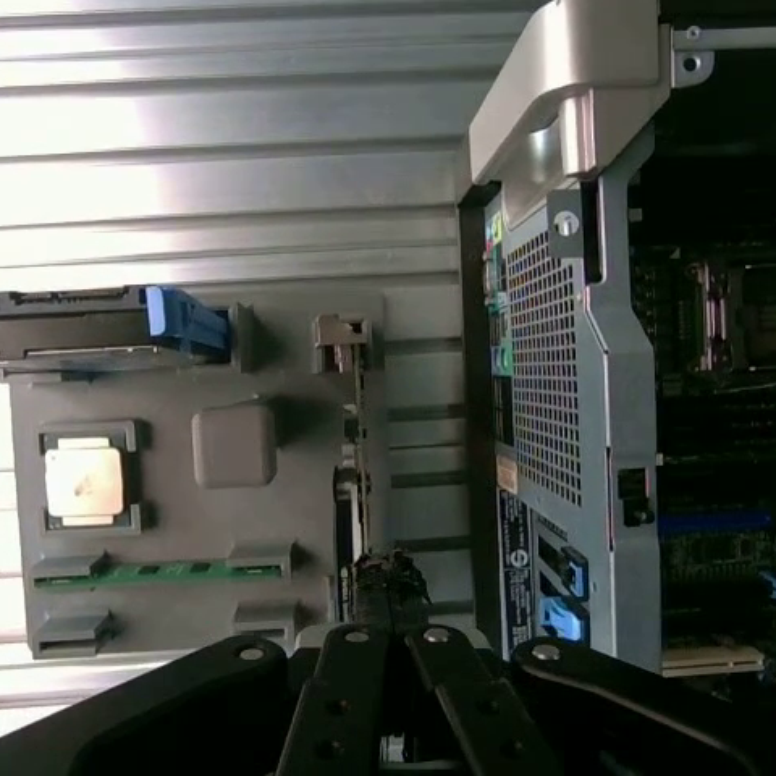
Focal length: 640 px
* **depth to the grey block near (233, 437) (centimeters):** 23.3
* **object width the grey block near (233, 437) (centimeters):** 2.9
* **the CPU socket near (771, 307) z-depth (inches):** 14.3
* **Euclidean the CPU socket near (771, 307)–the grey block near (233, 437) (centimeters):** 31.9
